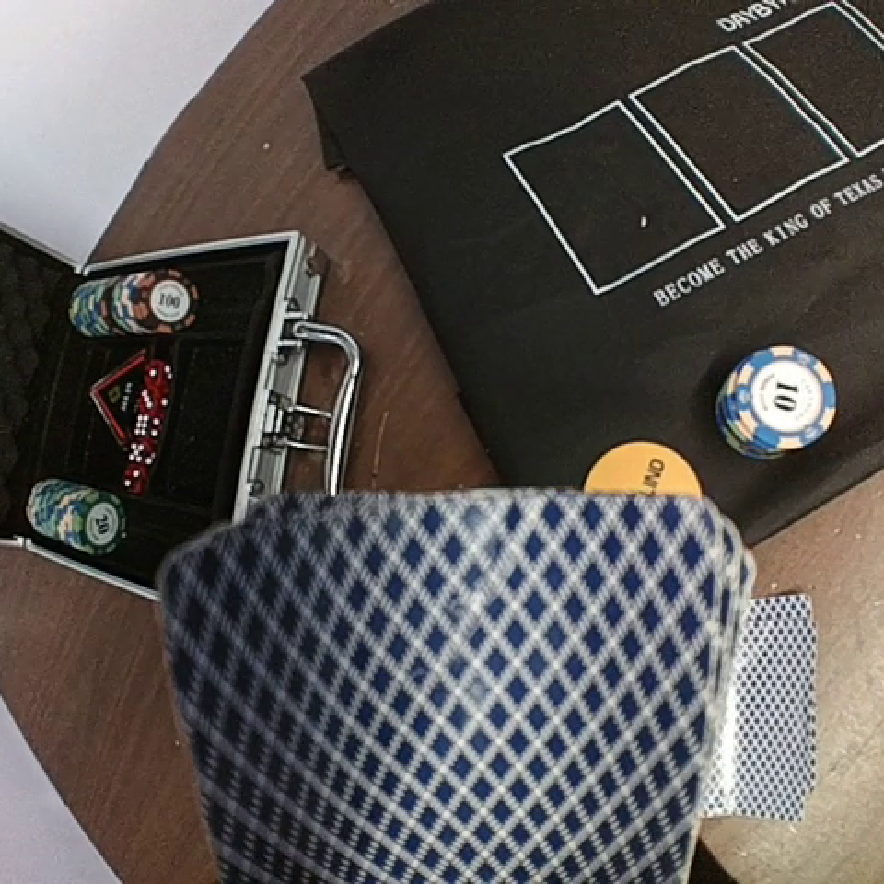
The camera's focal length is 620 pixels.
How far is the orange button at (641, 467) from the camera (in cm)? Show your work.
Real size ≈ 4.1 cm
Edge pixels: (593, 465), (692, 470)
Apparent size = √((692 - 593)² + (470 - 465)²) = 99 px
Distance = focal length × real size / apparent size = 620 × 4.1 / 99 = 25.7 cm
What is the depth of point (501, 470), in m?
0.266
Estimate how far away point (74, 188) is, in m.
0.392
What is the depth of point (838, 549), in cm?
22.2
